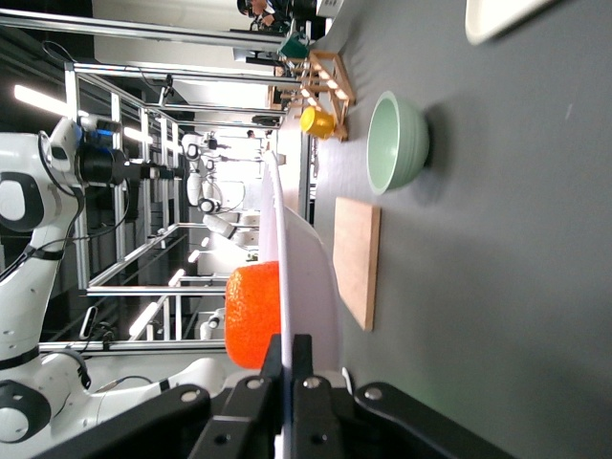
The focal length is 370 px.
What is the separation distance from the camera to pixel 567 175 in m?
0.266

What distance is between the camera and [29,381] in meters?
0.703

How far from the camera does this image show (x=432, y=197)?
47.8 cm

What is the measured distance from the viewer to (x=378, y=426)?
103mm

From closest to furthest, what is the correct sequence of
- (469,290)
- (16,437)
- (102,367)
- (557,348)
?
(557,348)
(469,290)
(16,437)
(102,367)

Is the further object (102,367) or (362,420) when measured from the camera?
(102,367)

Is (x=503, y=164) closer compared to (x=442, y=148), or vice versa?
(x=503, y=164)

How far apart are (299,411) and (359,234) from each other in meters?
0.670

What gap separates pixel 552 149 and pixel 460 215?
13.8cm

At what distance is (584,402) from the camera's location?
24.5cm

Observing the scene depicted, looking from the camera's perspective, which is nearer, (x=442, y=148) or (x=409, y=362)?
(x=442, y=148)

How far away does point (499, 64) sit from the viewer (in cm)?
34.7

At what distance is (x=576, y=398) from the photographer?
0.828 feet

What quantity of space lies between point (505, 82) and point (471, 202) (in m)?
0.118

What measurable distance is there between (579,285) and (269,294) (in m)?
0.216

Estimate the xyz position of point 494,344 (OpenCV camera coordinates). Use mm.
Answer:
(173, 106, 341)

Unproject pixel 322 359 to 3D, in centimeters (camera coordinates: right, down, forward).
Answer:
(0.6, 5.8, 16.8)

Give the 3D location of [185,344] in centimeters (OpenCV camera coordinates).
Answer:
(-48.9, 45.3, 146.8)

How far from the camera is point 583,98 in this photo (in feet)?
0.835

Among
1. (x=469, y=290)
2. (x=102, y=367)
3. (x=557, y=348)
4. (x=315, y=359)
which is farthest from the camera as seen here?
(x=102, y=367)

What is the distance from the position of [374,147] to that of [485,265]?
27.9 cm

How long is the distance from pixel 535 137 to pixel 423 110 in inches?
9.16

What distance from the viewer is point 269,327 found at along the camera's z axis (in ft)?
0.623
